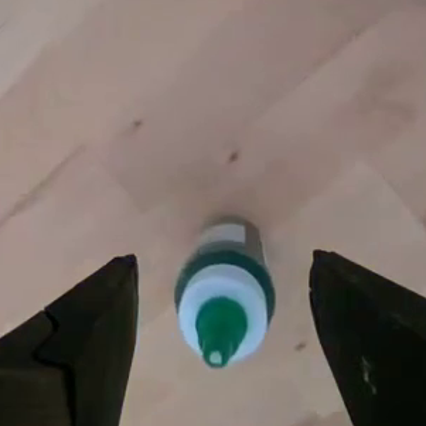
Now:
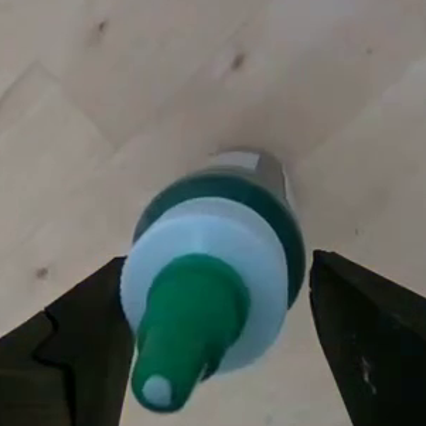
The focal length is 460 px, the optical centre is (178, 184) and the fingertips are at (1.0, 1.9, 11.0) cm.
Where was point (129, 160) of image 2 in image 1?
[151, 220]
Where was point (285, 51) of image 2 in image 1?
[265, 152]
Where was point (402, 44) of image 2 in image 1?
[342, 155]
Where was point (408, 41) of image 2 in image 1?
[346, 153]
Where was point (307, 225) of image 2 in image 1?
[276, 275]
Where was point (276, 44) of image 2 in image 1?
[260, 147]
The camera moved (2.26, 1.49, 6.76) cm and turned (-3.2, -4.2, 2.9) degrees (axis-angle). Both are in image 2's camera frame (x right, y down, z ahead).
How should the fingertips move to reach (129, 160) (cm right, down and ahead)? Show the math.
In image 1: (151, 220)
Lens distortion: small
With the camera's turn undone = (151, 220) rotated by (3.2, 4.2, -2.9) degrees = (186, 195)
Shift in x = 186 - 129 = 57 px
Pixels from centre = 186 - 178 = 8 px
Depth = (focal length * move right - pixels from centre * move ahead) / shift = (460 * 2.26 - 8 * 6.76) / 57 = (1039.6 - 54.08) / 57 = 985.52 / 57 = 17.3 cm
Right of the camera = (x - centre x) * depth / focal length = (129 - 178) * 17.3 / 460 = -1.8 cm
Down from the camera = (y - centre y) * depth / focal length = (160 - 184) * 17.3 / 460 = -0.9 cm
From the fingertips = (right, down, depth) - fingertips = (-1.8, -0.9, 17.3) - (1.0, 1.9, 11.0) = (-2.8, -2.8, 6.3) cm
Is that point where the fingertips would close? no
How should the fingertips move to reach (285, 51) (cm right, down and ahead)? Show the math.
In image 1: (265, 152)
Lens distortion: small
With the camera's turn undone = (265, 152) rotated by (3.2, 4.2, -2.9) degrees = (299, 120)
Shift in y = 120 - 51 = 69 px
Pixels from centre = 120 - 184 = -64 px
Depth = (focal length * move down - pixels from centre * move ahead) / shift = (460 * 1.49 - (-64) * 6.76) / 69 = (685.4 - (-432.64)) / 69 = 1118.04 / 69 = 16.2 cm
Right of the camera = (x - centre x) * depth / focal length = (285 - 178) * 16.2 / 460 = 3.8 cm
Down from the camera = (y - centre y) * depth / focal length = (51 - 184) * 16.2 / 460 = -4.7 cm
From the fingertips = (right, down, depth) - fingertips = (3.8, -4.7, 16.2) - (1.0, 1.9, 11.0) = (2.8, -6.6, 5.2) cm
Is that point where the fingertips would close? no
